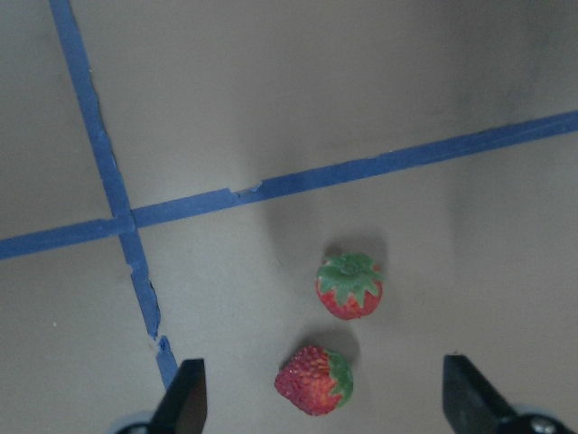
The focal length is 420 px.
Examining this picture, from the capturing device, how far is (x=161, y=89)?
195 mm

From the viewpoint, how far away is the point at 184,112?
0.647 ft

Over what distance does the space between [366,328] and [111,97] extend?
171 millimetres

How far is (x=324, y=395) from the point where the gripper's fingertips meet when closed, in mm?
46

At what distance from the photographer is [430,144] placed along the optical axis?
204 millimetres

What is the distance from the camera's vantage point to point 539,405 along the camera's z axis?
236mm

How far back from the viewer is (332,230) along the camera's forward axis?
0.694 feet

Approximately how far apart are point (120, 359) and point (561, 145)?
0.819ft

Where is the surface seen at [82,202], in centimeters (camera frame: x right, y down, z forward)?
(-10.1, -0.8, 20.4)

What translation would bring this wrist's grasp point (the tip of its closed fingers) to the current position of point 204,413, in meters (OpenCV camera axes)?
(-0.042, 0.010, -0.015)

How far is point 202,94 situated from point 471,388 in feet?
0.527

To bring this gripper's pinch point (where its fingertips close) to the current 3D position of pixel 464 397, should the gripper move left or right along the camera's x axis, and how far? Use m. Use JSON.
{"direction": "right", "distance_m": 0.041}

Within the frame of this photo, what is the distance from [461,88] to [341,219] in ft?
0.276

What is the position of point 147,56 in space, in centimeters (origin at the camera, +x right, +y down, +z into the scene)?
(-6.5, -7.4, 19.2)

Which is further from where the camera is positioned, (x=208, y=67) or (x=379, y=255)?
(x=379, y=255)

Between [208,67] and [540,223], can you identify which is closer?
[208,67]

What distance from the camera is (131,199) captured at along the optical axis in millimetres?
205

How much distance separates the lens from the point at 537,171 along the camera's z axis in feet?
0.682

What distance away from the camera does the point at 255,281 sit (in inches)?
8.50

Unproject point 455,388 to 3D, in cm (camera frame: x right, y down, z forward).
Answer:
(5.4, 5.5, 13.6)

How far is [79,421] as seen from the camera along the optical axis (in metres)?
0.228

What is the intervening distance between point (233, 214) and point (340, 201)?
5.4cm

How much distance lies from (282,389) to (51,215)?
14.2 cm

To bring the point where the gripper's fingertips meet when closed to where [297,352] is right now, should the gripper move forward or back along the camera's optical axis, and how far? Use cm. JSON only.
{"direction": "forward", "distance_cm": 5.5}

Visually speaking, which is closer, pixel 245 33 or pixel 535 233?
pixel 245 33
